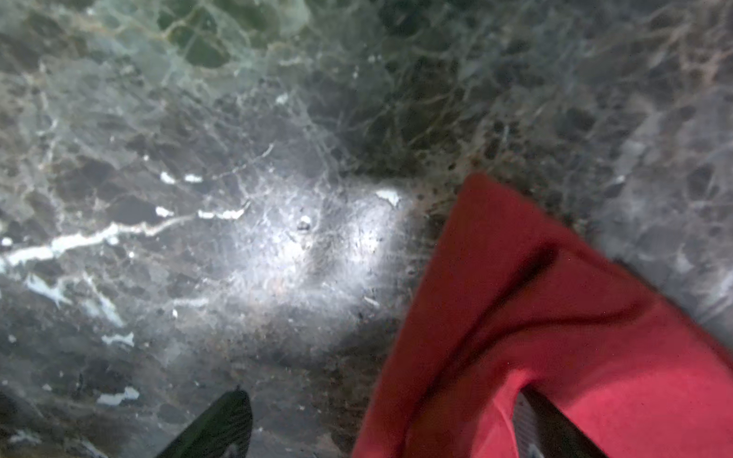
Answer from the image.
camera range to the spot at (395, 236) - 105 millimetres
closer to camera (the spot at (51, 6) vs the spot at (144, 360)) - the spot at (51, 6)
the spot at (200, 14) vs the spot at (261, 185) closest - the spot at (200, 14)
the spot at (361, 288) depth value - 117 millimetres
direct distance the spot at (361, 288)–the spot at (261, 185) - 48 millimetres
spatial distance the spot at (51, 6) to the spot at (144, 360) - 136 millimetres
